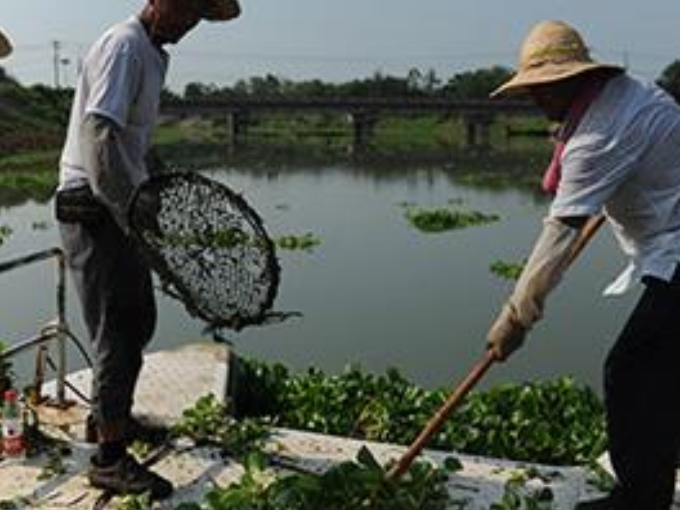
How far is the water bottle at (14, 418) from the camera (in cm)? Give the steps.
Edges: (11, 388), (14, 456)
Real size ≈ 29.7 cm
Size in pixels = √((14 - 11)² + (456 - 388)²) = 68 px
Focal length ≈ 870 px
Distance = focal length · real size / size in pixels = 870 · 29.7 / 68 = 380.0 cm
